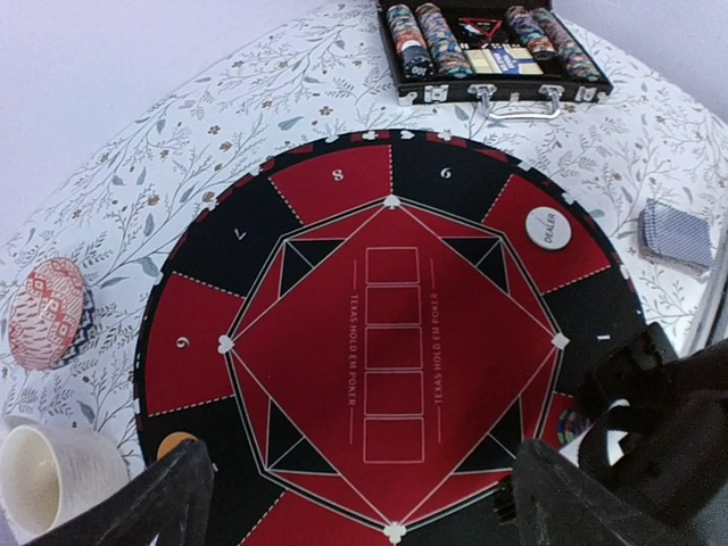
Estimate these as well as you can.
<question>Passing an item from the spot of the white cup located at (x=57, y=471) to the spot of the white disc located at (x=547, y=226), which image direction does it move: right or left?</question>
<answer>right</answer>
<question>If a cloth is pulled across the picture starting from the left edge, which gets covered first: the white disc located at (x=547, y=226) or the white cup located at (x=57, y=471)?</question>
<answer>the white cup</answer>
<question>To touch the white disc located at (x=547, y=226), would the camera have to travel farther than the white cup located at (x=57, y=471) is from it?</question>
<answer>yes</answer>
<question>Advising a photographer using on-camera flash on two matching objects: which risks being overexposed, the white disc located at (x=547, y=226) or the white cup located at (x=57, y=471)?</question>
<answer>the white cup</answer>
